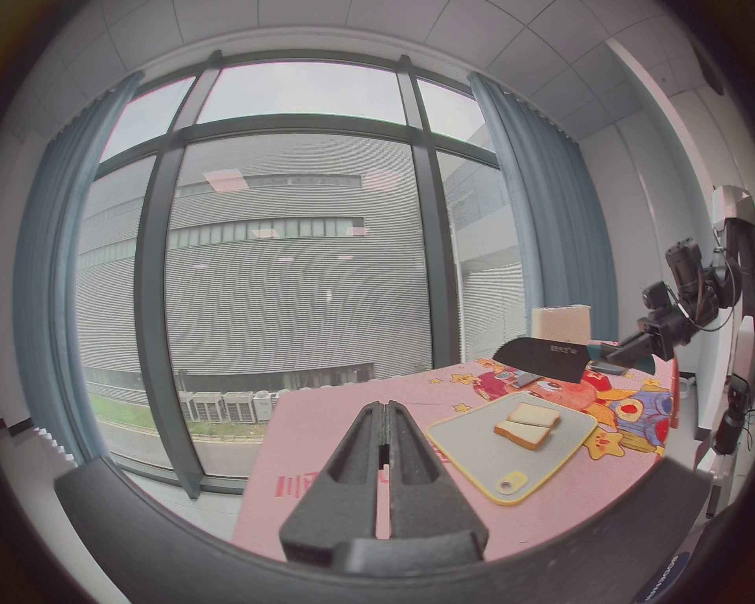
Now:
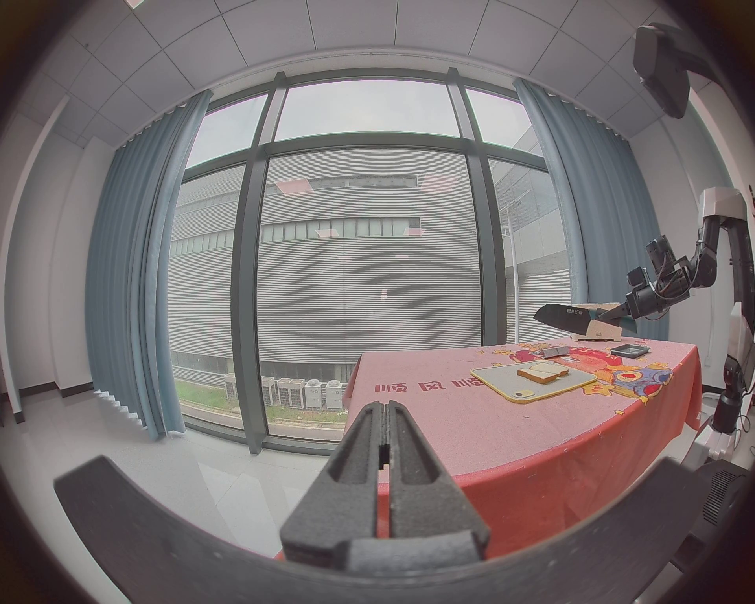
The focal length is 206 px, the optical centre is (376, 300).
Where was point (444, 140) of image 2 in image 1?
[389, 128]
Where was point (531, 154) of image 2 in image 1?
[483, 149]
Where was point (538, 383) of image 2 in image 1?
[528, 451]
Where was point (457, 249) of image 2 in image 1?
[401, 249]
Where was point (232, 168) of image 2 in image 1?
[146, 159]
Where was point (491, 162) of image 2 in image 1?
[439, 155]
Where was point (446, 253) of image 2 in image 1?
[388, 253]
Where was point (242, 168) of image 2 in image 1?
[154, 157]
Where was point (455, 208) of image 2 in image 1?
[398, 202]
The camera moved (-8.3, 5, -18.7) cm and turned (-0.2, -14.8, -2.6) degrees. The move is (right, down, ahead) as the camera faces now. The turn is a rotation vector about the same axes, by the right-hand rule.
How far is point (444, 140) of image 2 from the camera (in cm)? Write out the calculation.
Match in image 1: (389, 128)
Lens distortion: too large to triangulate
Depth by eye ≈ 113.4 cm
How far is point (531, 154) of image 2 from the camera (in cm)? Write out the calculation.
Match in image 1: (483, 149)
Lens distortion: too large to triangulate
Depth by eye ≈ 113.2 cm
